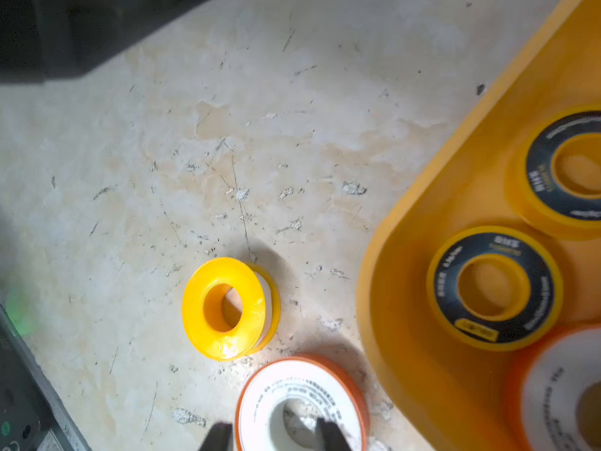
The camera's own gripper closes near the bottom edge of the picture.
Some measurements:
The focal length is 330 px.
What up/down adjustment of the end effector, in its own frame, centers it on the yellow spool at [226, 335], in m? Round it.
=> For the arm to point straight at the yellow spool at [226, 335], its up/down shift in the end effector's frame is 0.04 metres down.
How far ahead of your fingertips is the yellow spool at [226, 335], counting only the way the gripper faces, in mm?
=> The yellow spool at [226, 335]: 91 millimetres.
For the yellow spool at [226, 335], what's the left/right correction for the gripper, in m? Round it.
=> For the yellow spool at [226, 335]: 0.02 metres to the left.
